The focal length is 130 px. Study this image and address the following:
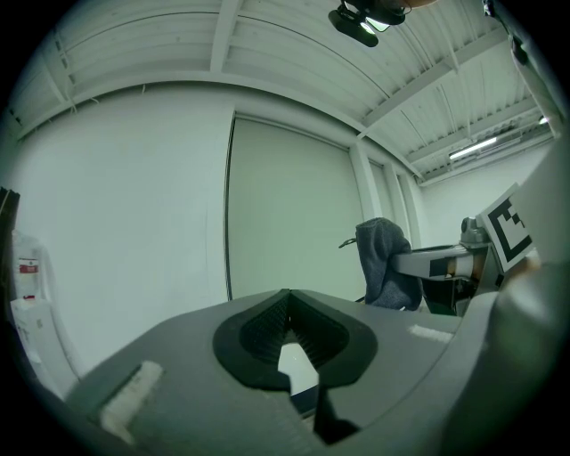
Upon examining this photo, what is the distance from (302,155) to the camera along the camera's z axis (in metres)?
1.247

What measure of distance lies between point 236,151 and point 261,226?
656 millimetres

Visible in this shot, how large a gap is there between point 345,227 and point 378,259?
1.279 metres

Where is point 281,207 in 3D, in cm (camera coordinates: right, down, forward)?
(-2.8, -14.3, 107.0)

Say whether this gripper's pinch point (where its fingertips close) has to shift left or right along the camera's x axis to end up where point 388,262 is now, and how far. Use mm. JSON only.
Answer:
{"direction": "right", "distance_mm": 128}

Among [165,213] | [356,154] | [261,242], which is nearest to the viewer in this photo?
[165,213]

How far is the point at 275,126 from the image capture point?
117.8cm

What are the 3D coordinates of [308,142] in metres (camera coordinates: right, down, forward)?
(0.254, -0.918, 1.318)

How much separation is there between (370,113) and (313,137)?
0.928 meters

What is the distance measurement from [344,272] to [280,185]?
1029 mm

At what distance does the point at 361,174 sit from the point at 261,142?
124.4cm

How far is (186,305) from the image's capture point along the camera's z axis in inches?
21.81

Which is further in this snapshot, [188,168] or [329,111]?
[329,111]

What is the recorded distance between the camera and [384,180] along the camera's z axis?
195.2cm

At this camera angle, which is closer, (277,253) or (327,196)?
(277,253)

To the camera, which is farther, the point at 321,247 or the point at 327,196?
the point at 327,196

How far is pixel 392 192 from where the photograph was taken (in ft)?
6.259

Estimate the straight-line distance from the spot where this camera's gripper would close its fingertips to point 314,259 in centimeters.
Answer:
106.7

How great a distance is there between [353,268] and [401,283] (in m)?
1.345

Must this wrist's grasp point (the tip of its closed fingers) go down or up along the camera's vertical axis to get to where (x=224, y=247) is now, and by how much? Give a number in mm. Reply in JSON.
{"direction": "down", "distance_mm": 86}

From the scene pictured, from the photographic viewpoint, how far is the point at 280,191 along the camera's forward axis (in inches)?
42.95

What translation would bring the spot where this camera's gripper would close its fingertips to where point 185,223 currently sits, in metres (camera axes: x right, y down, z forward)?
(-0.547, -0.062, 0.518)

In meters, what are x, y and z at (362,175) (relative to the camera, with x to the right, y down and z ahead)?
(0.957, -0.624, 1.486)

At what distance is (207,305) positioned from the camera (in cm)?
60.2

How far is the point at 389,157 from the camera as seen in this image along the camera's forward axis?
1.918 metres

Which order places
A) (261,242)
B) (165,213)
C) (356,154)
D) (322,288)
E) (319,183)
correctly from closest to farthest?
1. (165,213)
2. (261,242)
3. (322,288)
4. (319,183)
5. (356,154)

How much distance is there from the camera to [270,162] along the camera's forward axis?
109.0 cm
